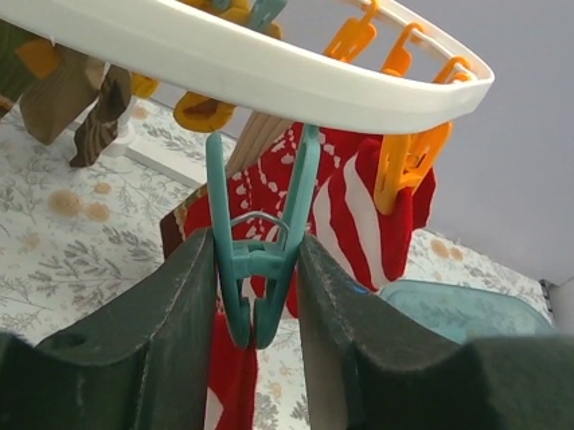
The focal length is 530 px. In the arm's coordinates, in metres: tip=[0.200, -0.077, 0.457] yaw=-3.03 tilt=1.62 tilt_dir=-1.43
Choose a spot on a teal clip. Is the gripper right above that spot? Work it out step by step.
Teal clip: at (242, 258)
Going straight down, the gripper lands at: (256, 245)
Offset right in the image: about -0.007 m
Offset up in the image: about -0.009 m
Image right, in the arm's axes = (cos(yaw), sin(yaw)) = (cos(-3.03), sin(-3.03)) = (-0.994, -0.111)
Image up, in the arm's axes = (-sin(yaw), cos(yaw)) = (0.111, -0.994)
Move = offset right * image right + offset up * image up = -0.007 * (-0.994, -0.111) + (-0.009) * (0.111, -0.994) = (0.006, 0.010) m
Goal = tip + move = (0.200, -0.077) + (0.006, 0.010) = (0.206, -0.067) m
Distance to move = sqrt(0.006^2 + 0.010^2) = 0.012 m
Lined up (within 0.02 m)? 0.012 < 0.02, so yes
